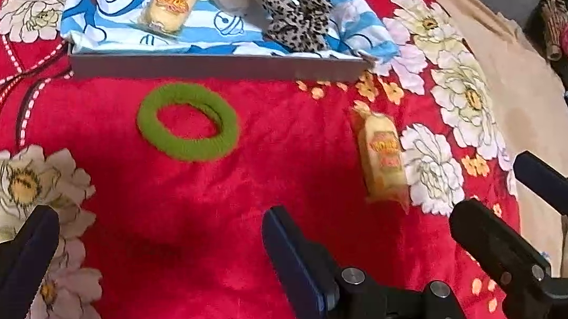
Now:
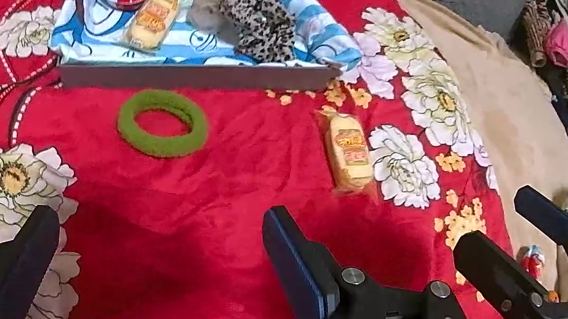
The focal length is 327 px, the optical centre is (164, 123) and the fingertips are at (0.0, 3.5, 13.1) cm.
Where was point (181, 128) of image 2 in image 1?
[209, 127]
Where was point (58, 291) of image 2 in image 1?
[80, 314]
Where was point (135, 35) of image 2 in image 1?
[155, 17]
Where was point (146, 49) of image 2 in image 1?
[167, 33]
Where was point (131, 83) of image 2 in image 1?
[151, 74]
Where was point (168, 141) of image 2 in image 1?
[195, 142]
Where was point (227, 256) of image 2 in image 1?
[259, 272]
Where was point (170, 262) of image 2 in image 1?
[198, 278]
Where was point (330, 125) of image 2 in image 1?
[365, 125]
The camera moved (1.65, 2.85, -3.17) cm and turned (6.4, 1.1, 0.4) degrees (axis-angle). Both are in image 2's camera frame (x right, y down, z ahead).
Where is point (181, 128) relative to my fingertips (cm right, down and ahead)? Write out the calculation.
Match in image 1: (209, 127)
Lens distortion: small
With the camera's turn undone = (209, 127) rotated by (-6.4, -1.1, -0.4) degrees = (203, 163)
Shift in y = 163 - 128 = 35 px
Pixels from centre = 163 - 123 = 40 px
Depth = (focal length * move down - pixels from centre * move ahead) / shift = (327 * 2.85 - 40 * (-3.17)) / 35 = (931.95 - (-126.8)) / 35 = 1058.75 / 35 = 30.2 cm
Right of the camera = (x - centre x) * depth / focal length = (181 - 164) * 30.2 / 327 = 1.6 cm
Down from the camera = (y - centre y) * depth / focal length = (128 - 123) * 30.2 / 327 = 0.5 cm
From the fingertips = (right, down, depth) - fingertips = (1.6, 0.5, 30.2) - (0.0, 3.5, 13.1) = (1.6, -3.0, 17.1) cm
Between the fingers? no
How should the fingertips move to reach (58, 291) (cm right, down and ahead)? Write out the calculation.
Match in image 1: (80, 314)
Lens distortion: too large to triangulate
Depth by eye: about 20.1 cm
Right of the camera: about -7.5 cm
Down from the camera: about 11.9 cm
From the fingertips = (right, down, depth) - fingertips = (-7.5, 11.9, 20.1) - (0.0, 3.5, 13.1) = (-7.5, 8.4, 7.0) cm
Between the fingers? no
